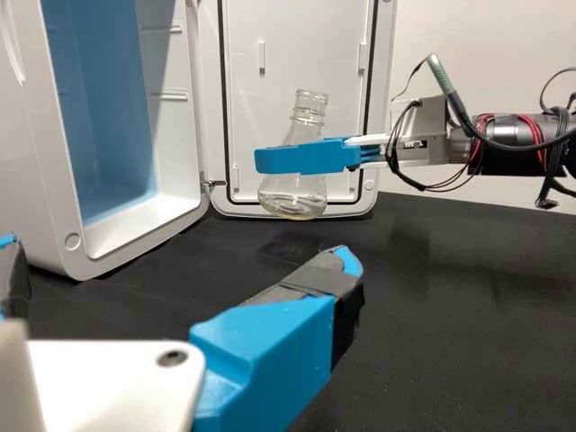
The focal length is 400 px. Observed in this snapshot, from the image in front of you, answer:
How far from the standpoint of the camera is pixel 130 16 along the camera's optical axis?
0.588 metres

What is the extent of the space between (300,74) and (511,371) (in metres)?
0.453

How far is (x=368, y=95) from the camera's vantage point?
600 mm

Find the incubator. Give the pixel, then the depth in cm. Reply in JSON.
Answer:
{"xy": [54, 207], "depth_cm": 41.2}

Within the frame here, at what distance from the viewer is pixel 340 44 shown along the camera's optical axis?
57.6 cm

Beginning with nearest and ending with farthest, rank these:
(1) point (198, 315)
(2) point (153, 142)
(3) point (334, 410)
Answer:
1. (3) point (334, 410)
2. (1) point (198, 315)
3. (2) point (153, 142)

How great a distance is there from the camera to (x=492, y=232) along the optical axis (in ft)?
2.041

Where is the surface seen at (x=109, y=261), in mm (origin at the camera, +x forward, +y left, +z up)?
(481, 209, -52)

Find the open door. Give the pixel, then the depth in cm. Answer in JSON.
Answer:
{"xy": [297, 54], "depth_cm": 58.2}

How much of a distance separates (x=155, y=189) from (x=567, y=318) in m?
0.581

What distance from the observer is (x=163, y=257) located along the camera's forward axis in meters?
0.524

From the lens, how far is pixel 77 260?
0.445 m

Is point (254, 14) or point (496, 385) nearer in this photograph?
point (496, 385)

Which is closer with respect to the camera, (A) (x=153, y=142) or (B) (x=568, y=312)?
(B) (x=568, y=312)

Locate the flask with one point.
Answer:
(292, 193)

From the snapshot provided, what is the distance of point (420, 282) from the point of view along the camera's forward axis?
0.476 metres

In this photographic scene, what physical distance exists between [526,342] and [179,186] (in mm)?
503

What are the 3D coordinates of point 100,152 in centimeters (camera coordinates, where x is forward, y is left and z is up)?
(69.8, 31.9, 11.2)

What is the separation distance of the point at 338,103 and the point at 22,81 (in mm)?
400

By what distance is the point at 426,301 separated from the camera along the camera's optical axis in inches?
17.24
